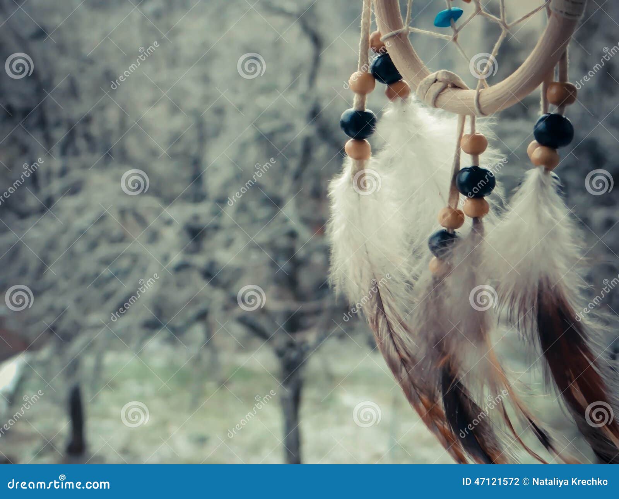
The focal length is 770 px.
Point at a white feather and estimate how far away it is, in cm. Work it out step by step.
Position in the image: (535, 241)
Edges: (529, 307), (540, 167)
Apparent size = sqrt((540 - 529)**2 + (307 - 167)**2) = 140 px
Actual size ~ 3.6 cm
Depth = focal length * actual size / apparent size = 770 * 3.6 / 140 = 19.8 cm
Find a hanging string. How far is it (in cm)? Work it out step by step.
Position in the image: (456, 164)
Edges: (451, 207), (461, 114)
Apparent size = sqrt((461 - 451)**2 + (207 - 114)**2) = 94 px
Actual size ~ 2.5 cm
Depth = focal length * actual size / apparent size = 770 * 2.5 / 94 = 20.5 cm
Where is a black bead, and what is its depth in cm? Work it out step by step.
Position in the image: (475, 182)
Edges: (455, 180), (496, 183)
Apparent size = sqrt((496 - 455)**2 + (183 - 180)**2) = 41 px
Actual size ~ 1.0 cm
Depth = focal length * actual size / apparent size = 770 * 1.0 / 41 = 18.8 cm
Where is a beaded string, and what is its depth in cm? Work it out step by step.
Position in the image: (555, 121)
Edges: (545, 171), (575, 1)
Apparent size = sqrt((575 - 545)**2 + (171 - 1)**2) = 173 px
Actual size ~ 4.2 cm
Depth = focal length * actual size / apparent size = 770 * 4.2 / 173 = 18.7 cm
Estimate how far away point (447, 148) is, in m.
0.22
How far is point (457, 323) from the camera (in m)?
0.20
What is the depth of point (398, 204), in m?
0.22
